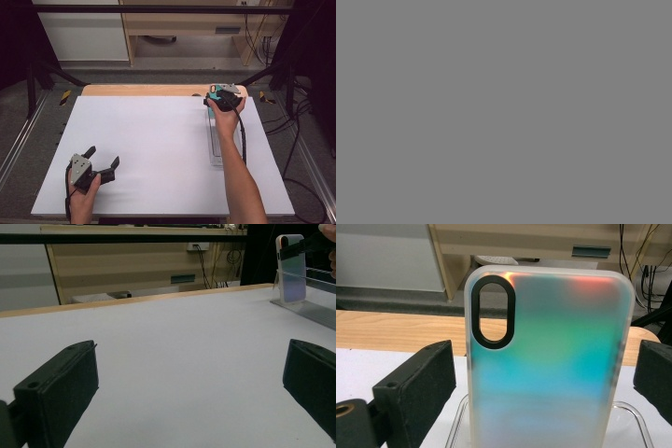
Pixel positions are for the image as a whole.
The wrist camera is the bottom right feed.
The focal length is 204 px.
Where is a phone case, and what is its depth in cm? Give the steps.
Location: (549, 364)
Edge pixels: (467, 356), (622, 356)
Size in the image = 622 − 467 = 155 px
True size ≈ 7.3 cm
Depth = focal length × true size / size in the image = 204 × 7.3 / 155 = 9.6 cm
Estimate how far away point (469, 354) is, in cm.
9.8
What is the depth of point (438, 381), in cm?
8.0
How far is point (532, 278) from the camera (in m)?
0.085
